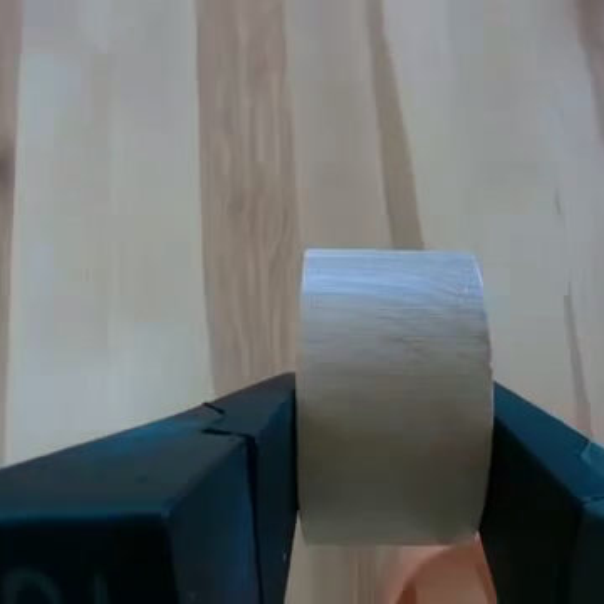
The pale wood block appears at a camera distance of 8.5cm.
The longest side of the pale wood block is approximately 5.1cm.
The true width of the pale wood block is 3.1cm.
